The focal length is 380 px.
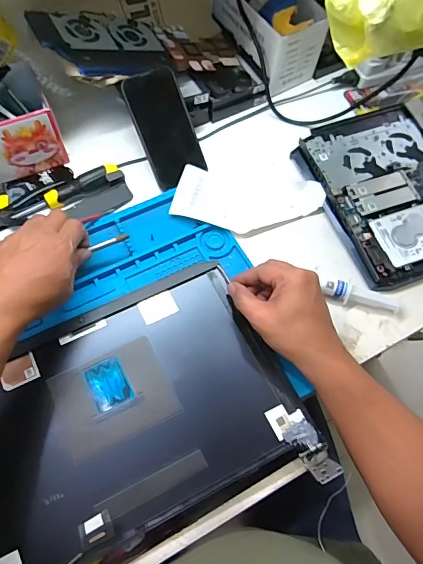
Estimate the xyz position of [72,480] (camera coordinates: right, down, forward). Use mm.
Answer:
(-143, 205, 379)

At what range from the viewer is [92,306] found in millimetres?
459

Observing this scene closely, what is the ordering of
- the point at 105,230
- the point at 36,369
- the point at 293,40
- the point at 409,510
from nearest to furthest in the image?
1. the point at 409,510
2. the point at 36,369
3. the point at 105,230
4. the point at 293,40

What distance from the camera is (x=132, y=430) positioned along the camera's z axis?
40.2 centimetres

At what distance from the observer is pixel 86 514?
365mm

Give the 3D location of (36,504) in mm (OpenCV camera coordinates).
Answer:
(-176, 224, 368)

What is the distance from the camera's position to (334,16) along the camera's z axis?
386 mm

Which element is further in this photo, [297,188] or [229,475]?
[297,188]

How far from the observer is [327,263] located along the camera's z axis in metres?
0.511

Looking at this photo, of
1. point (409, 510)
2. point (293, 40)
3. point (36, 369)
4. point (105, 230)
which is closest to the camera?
point (409, 510)

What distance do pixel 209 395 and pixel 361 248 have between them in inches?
10.49

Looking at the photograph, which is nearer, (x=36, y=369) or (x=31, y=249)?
(x=31, y=249)

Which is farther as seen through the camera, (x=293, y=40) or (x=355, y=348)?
(x=293, y=40)

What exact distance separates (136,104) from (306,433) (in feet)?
1.494

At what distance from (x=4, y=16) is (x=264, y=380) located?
1.818ft

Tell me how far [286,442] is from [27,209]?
17.49 inches

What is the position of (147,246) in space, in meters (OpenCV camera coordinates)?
(-0.086, -0.046, 0.506)

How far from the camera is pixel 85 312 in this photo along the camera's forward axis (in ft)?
1.481

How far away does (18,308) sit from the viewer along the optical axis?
35.2 cm

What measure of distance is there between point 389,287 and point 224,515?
0.333 meters

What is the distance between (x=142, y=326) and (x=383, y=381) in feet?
3.272

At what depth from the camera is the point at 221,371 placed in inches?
17.17
